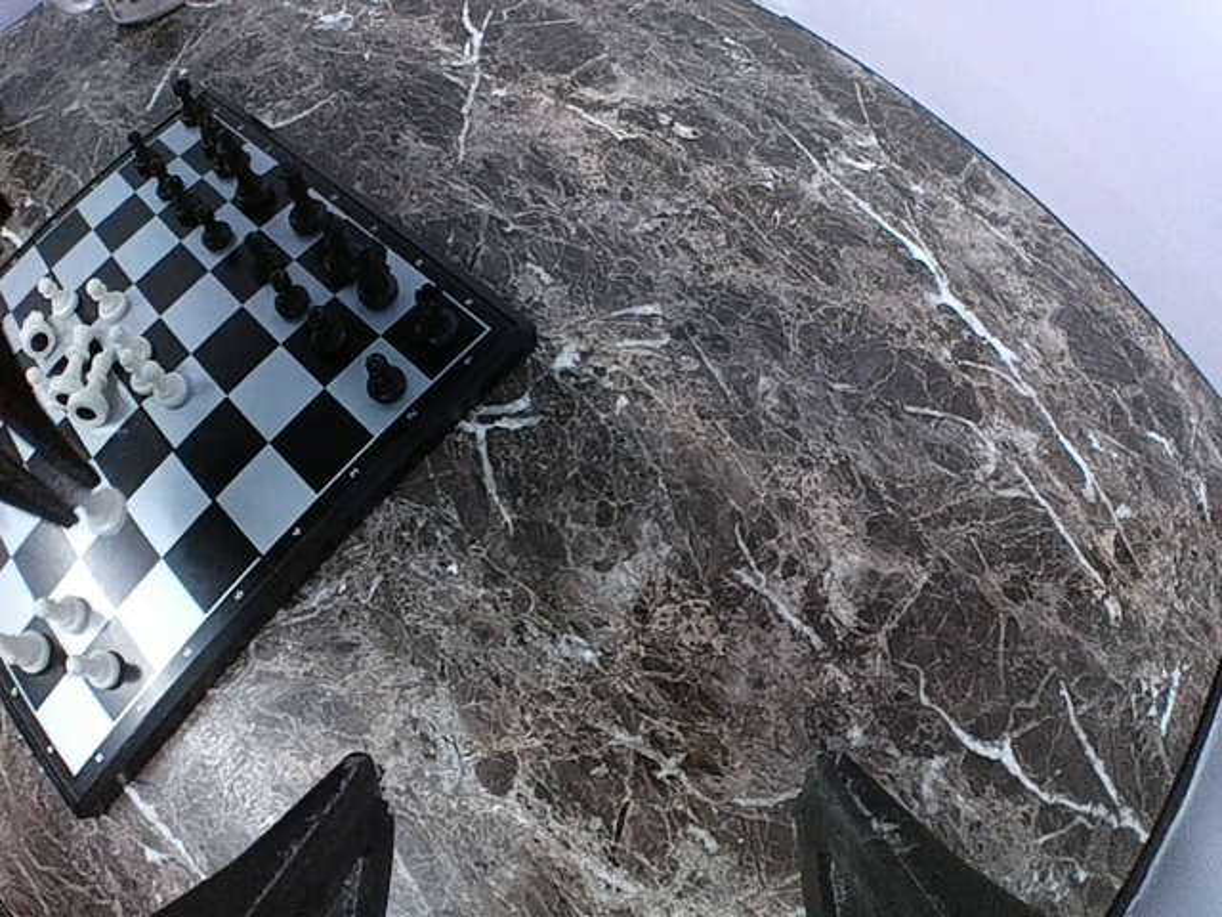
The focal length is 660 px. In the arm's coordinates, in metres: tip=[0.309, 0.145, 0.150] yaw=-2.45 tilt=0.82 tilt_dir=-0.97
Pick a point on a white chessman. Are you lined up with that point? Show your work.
White chessman: at (100, 667)
Spot straight below the gripper: (560, 741)
Gap right in the image ≈ -0.179 m
Gap up in the image ≈ 0.012 m
Image right, in the arm's axes = (cos(yaw), sin(yaw)) = (cos(-2.45), sin(-2.45)) = (-0.770, -0.638)
Image up, in the arm's axes = (-sin(yaw), cos(yaw)) = (0.638, -0.770)
Move = gap right * image right + gap up * image up = -0.179 * (-0.770, -0.638) + 0.012 * (0.638, -0.770) = (0.145, 0.105) m
New position = tip + move = (0.309, 0.145) + (0.145, 0.105) = (0.454, 0.250) m
Length of the move = sqrt(0.145^2 + 0.105^2) = 0.179 m
Lined up (within 0.02 m)? 0.179 >= 0.02, so no
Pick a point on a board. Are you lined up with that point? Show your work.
Board: at (243, 482)
Spot straight below the gripper: (560, 741)
Gap right in the image ≈ -0.126 m
Gap up in the image ≈ 0.091 m
Image right, in the arm's axes = (cos(yaw), sin(yaw)) = (cos(-2.45), sin(-2.45)) = (-0.770, -0.638)
Image up, in the arm's axes = (-sin(yaw), cos(yaw)) = (0.638, -0.770)
Move = gap right * image right + gap up * image up = -0.126 * (-0.770, -0.638) + 0.091 * (0.638, -0.770) = (0.155, 0.010) m
New position = tip + move = (0.309, 0.145) + (0.155, 0.010) = (0.464, 0.155) m
Length of the move = sqrt(0.155^2 + 0.010^2) = 0.155 m
Lined up (within 0.02 m)? 0.155 >= 0.02, so no
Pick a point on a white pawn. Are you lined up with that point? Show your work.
White pawn: at (65, 612)
Spot straight below the gripper: (560, 741)
Gap right in the image ≈ -0.203 m
Gap up in the image ≈ 0.031 m
Image right, in the arm's axes = (cos(yaw), sin(yaw)) = (cos(-2.45), sin(-2.45)) = (-0.770, -0.638)
Image up, in the arm's axes = (-sin(yaw), cos(yaw)) = (0.638, -0.770)
Move = gap right * image right + gap up * image up = -0.203 * (-0.770, -0.638) + 0.031 * (0.638, -0.770) = (0.176, 0.106) m
New position = tip + move = (0.309, 0.145) + (0.176, 0.106) = (0.485, 0.251) m
Length of the move = sqrt(0.176^2 + 0.106^2) = 0.205 m
Lined up (within 0.02 m)? 0.205 >= 0.02, so no
